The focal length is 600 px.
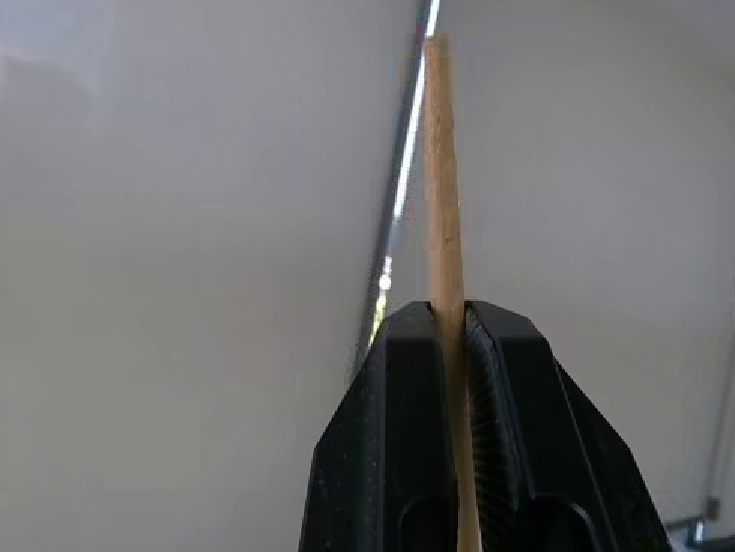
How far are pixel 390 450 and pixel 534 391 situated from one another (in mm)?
19

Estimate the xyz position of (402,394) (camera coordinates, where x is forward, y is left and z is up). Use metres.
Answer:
(0.068, -0.004, -0.014)

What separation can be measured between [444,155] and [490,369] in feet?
0.149

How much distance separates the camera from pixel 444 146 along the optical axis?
106mm

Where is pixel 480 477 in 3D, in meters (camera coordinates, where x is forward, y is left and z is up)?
(0.076, -0.014, -0.026)

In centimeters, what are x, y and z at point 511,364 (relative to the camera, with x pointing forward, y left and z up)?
(7.3, -1.8, -1.1)

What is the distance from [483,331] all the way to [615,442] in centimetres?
2.3

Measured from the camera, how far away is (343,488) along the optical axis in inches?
2.47

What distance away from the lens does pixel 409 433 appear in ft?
0.209

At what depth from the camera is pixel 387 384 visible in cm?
7.0

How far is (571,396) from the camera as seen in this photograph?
72 mm

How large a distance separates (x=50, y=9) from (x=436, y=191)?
0.588m

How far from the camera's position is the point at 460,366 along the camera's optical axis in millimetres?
91

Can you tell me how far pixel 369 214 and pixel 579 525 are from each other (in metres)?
0.702

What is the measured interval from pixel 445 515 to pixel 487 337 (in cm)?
2.7

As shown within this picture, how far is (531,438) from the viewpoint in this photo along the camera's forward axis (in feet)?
0.211

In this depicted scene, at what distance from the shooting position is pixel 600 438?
0.067 metres

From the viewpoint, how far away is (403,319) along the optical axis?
85mm
